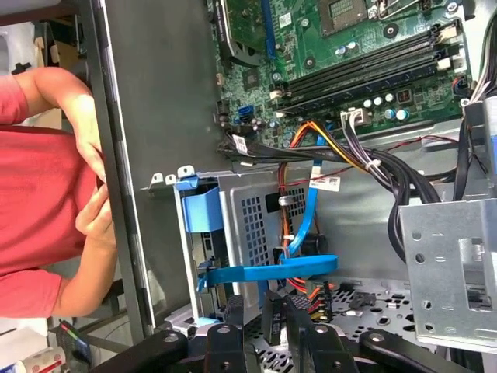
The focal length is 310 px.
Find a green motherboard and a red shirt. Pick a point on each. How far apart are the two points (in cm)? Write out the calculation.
Green motherboard: at (316, 43), depth: about 29.6 cm
Red shirt: at (47, 182), depth: about 70.1 cm
Difference in the image plane: about 53.9 cm
Depth difference = 70.1 - 29.6 = 40.5 cm
Distance = sqrt(difference in the image plane^2 + depth difference^2) = sqrt(53.9^2 + 40.5^2) = 67.4 cm
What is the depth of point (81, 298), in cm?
66.1
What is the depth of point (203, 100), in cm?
35.1
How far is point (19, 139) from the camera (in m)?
0.668
